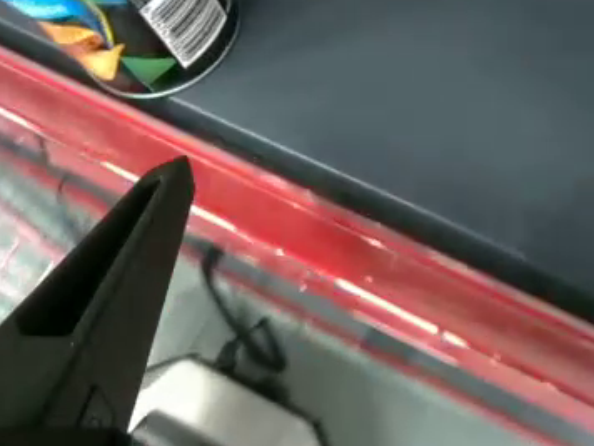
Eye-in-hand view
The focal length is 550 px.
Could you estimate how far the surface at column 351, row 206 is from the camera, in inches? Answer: Approximately 7 inches.
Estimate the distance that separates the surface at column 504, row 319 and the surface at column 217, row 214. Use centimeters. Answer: Approximately 12 centimeters.
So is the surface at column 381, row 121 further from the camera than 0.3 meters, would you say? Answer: No.
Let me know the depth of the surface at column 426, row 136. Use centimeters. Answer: Approximately 19 centimeters.
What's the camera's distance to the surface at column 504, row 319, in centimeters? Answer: Approximately 17 centimeters.
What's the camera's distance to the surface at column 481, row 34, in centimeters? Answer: Approximately 20 centimeters.
